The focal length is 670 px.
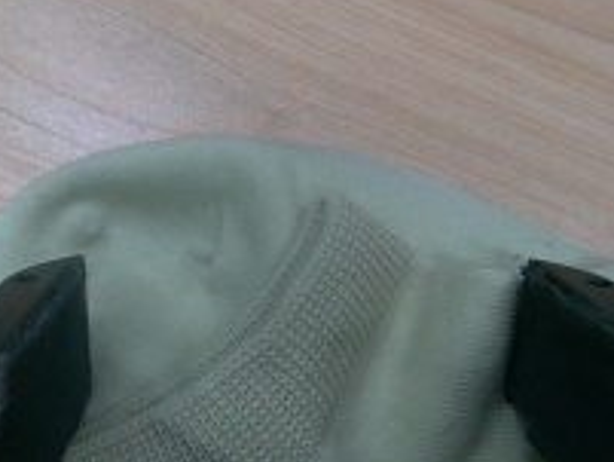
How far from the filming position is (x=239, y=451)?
3.14 inches

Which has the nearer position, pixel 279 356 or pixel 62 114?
pixel 279 356

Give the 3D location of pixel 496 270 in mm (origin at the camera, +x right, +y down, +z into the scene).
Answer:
(25, 6, 92)

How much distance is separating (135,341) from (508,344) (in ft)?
0.16

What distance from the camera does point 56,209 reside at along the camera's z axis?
0.10 metres

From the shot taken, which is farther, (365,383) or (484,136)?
(484,136)

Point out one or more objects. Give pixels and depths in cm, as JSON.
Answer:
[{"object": "pale green sock", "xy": [307, 414], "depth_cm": 8.3}]

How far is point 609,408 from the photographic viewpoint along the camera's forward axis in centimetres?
7.2

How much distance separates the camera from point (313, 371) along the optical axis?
84 mm

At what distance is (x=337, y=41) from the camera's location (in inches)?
5.28

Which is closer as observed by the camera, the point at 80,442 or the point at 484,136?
the point at 80,442

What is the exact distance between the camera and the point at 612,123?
0.13m

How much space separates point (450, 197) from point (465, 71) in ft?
0.13

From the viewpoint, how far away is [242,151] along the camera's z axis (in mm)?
97

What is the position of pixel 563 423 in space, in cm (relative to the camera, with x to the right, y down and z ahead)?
(3.0, 2.3, 8.0)

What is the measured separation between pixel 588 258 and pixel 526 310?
2.8 cm

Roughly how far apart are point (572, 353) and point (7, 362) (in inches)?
2.44

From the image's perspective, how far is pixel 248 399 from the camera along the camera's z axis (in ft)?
0.27
